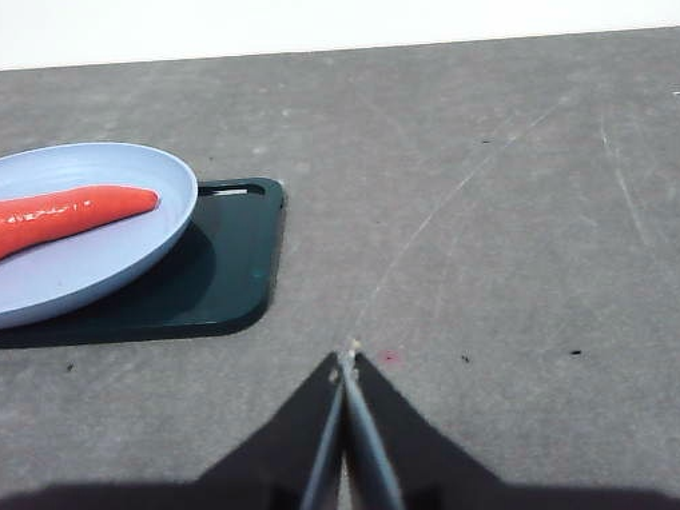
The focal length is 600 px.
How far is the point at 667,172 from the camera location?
0.424m

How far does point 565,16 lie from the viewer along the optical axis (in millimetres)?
707

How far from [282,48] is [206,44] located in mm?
92

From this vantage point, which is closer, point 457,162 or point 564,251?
point 564,251

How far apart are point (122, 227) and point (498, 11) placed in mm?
525

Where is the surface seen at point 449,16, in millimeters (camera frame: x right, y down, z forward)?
(129, -281, 709)

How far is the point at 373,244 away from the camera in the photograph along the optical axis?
1.241ft

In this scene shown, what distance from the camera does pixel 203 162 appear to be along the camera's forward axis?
0.495 meters

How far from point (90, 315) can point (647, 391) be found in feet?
0.917

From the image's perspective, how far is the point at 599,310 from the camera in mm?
312

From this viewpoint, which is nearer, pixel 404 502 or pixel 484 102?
pixel 404 502

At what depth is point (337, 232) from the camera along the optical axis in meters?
0.393

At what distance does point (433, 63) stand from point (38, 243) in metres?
0.452

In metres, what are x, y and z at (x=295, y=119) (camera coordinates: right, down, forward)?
(-0.041, -0.126, 0.558)

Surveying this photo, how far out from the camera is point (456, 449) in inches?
3.51

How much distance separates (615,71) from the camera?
0.600 metres

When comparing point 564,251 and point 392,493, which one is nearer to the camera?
point 392,493
